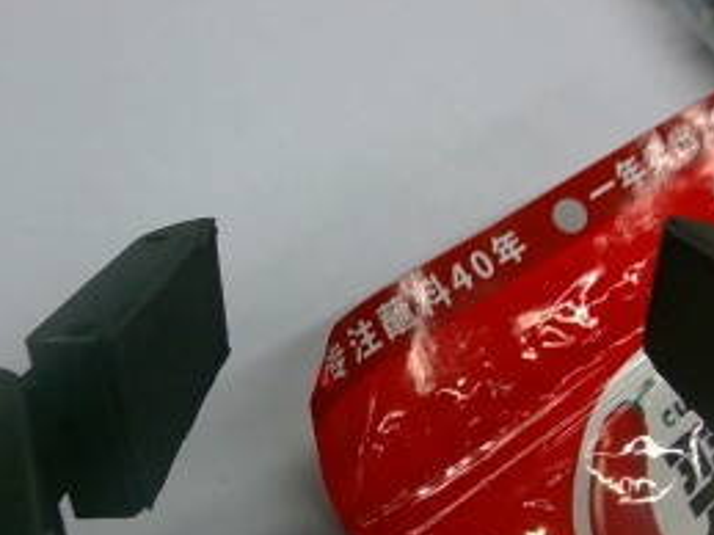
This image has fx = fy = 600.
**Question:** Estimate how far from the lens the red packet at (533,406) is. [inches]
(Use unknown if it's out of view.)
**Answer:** 5

